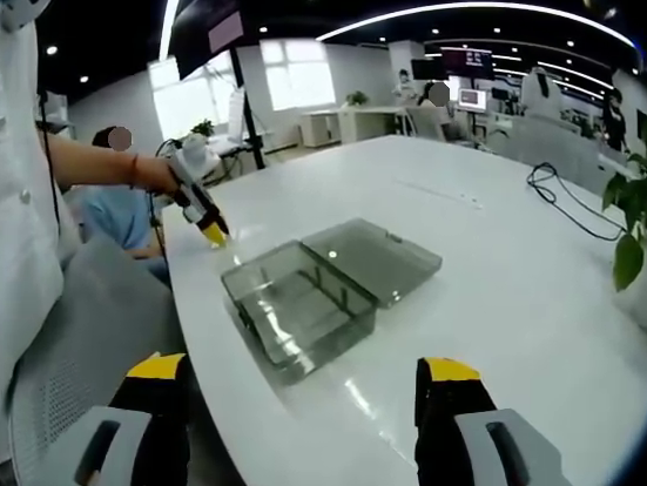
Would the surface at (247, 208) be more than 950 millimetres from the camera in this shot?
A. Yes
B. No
B
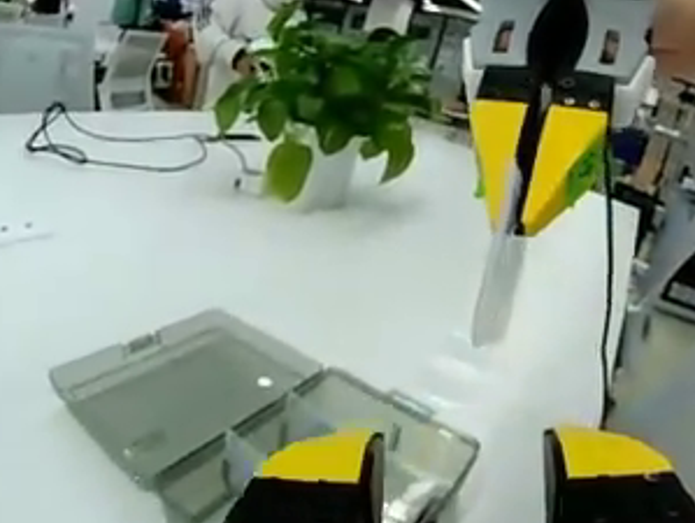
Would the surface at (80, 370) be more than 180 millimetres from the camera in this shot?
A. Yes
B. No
A
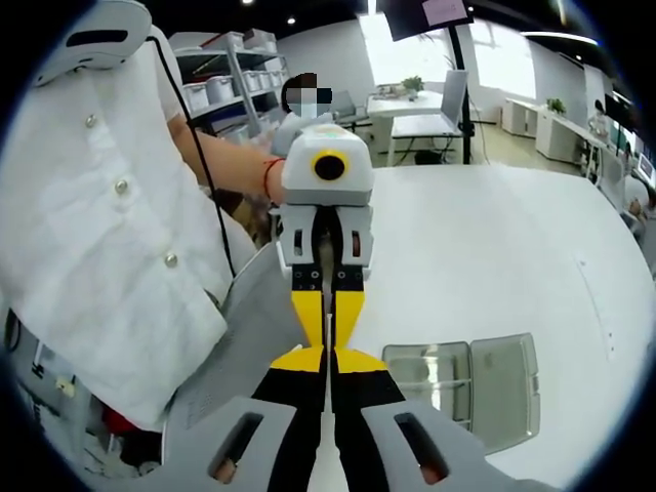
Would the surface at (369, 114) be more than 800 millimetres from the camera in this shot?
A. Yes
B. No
A
